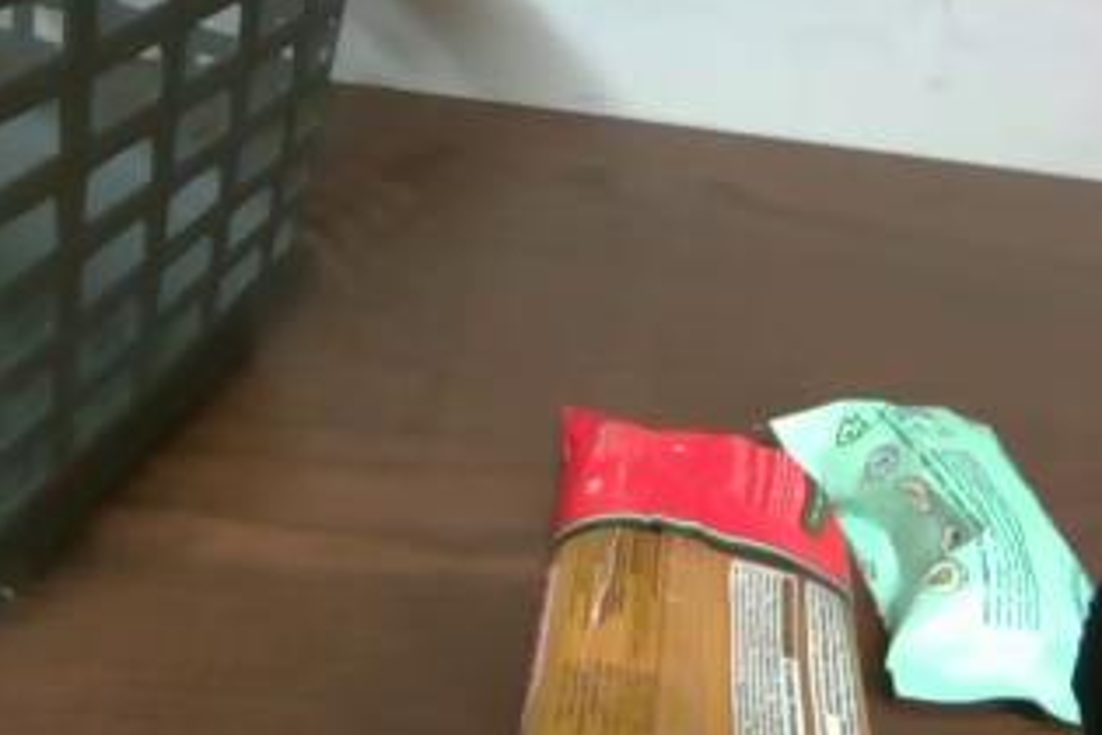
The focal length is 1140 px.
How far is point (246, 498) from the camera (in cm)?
34.7
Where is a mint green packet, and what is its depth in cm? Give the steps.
Position in the image: (977, 582)
Endpoints: (883, 403), (1021, 697)
Size in pixels = sqrt((1021 - 883)^2 + (697 - 403)^2) = 325 px
Real size ≈ 9.5 cm
Depth = focal length * real size / size in pixels = 1140 * 9.5 / 325 = 33.3 cm
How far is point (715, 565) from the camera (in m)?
0.303
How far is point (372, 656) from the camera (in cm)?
30.3
